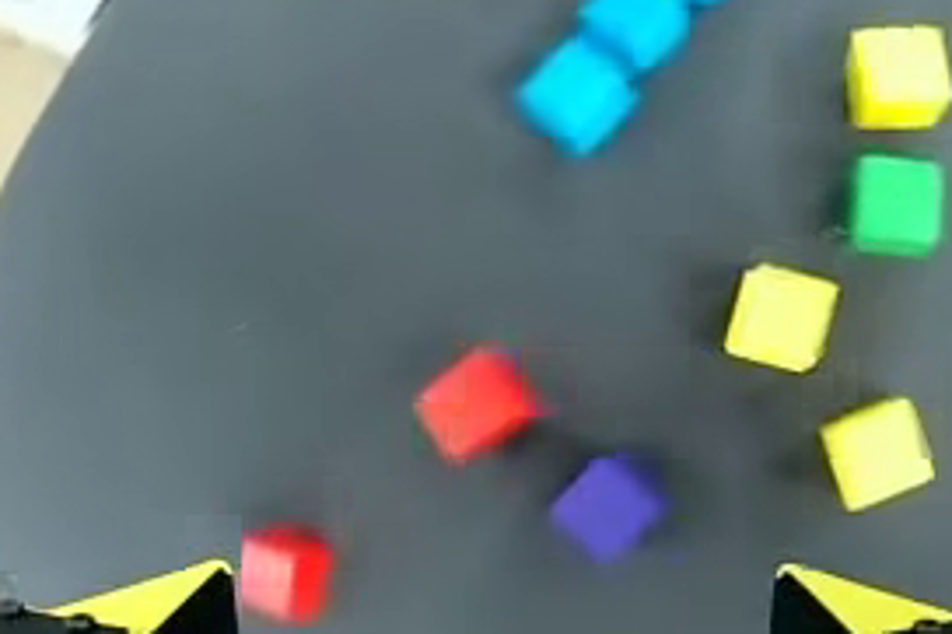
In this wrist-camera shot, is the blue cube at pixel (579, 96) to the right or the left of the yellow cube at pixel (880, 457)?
left

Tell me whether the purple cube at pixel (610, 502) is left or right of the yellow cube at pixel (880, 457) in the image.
left

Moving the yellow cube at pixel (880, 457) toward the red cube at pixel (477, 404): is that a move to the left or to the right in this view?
left

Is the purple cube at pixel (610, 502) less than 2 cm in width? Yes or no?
no

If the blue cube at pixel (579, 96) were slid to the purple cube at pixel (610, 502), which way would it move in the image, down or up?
down

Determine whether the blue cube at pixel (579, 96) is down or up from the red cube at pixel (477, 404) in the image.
up

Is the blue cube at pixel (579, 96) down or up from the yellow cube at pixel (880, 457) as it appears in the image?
up

